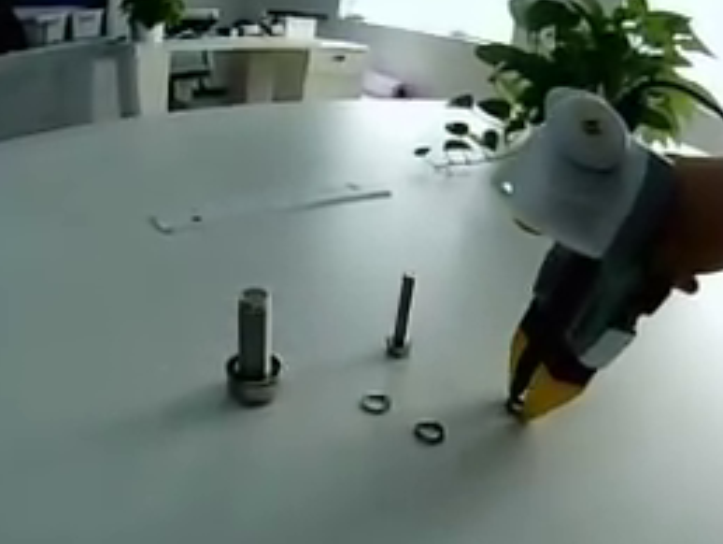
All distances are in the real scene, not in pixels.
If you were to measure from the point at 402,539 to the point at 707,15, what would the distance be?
9.451 feet

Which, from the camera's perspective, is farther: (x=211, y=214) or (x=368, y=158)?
(x=368, y=158)

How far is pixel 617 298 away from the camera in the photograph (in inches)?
11.81

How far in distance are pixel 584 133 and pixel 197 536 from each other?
26.2 cm

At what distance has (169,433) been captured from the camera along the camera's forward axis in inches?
12.75

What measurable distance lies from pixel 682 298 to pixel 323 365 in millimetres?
440

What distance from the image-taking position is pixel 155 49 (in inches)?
103.71

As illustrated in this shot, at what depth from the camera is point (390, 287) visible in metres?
0.522

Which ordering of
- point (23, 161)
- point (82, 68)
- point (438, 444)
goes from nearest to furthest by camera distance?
point (438, 444), point (23, 161), point (82, 68)

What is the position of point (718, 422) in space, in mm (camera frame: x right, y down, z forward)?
(278, 105, 393)

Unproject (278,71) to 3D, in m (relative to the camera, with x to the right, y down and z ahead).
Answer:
(-0.482, -1.184, 3.328)

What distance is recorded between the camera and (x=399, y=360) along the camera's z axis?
416 mm

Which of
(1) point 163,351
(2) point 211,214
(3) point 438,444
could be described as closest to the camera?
(3) point 438,444

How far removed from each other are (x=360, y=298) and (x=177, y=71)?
351.3 cm

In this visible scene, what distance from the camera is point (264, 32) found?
142.38 inches

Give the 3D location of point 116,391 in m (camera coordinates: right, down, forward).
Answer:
(-0.158, 0.070, 0.354)

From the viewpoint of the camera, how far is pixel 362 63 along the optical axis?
3582mm

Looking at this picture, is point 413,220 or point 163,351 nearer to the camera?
point 163,351

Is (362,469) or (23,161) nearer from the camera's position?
(362,469)

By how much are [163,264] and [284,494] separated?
0.294 m

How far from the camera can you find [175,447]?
314mm

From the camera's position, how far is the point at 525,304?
524 millimetres

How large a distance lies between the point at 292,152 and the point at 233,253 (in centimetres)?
39.5
